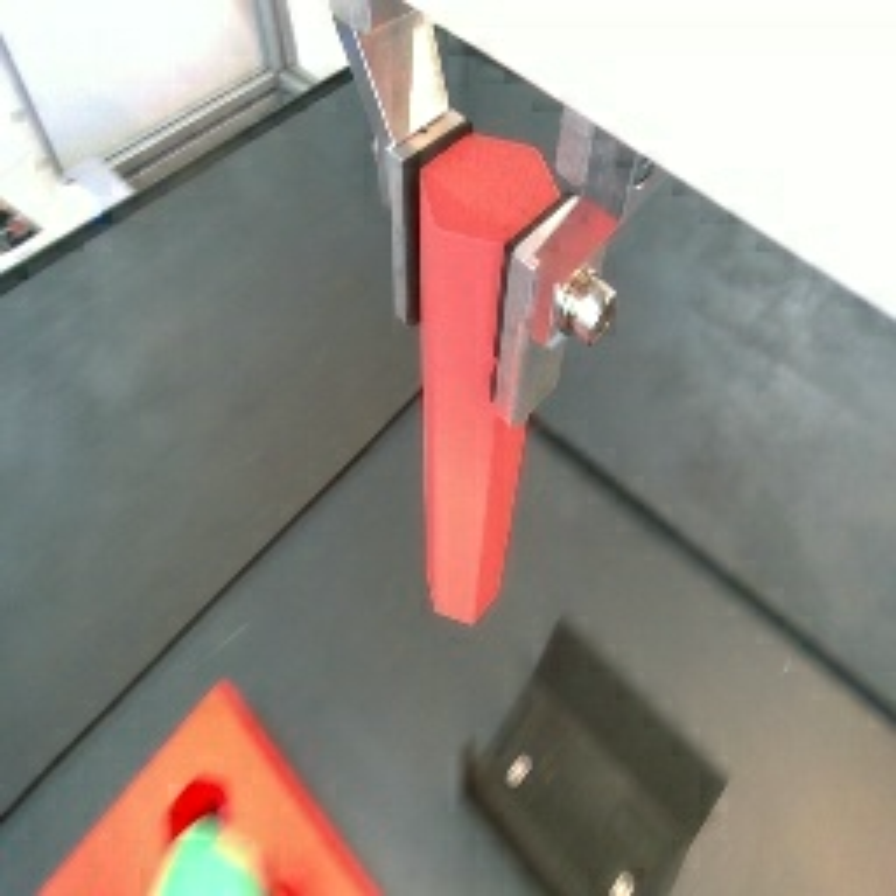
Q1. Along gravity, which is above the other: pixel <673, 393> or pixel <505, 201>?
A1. Pixel <505, 201>

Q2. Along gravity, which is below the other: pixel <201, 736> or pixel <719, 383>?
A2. Pixel <201, 736>

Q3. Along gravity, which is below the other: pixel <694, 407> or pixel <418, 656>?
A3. Pixel <418, 656>

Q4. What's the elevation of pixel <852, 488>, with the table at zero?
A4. Around 7.0 centimeters

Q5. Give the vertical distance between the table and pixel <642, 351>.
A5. Around 7.0 centimeters

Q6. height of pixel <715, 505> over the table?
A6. Around 3.2 centimeters

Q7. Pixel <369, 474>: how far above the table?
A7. Around 0.0 centimeters

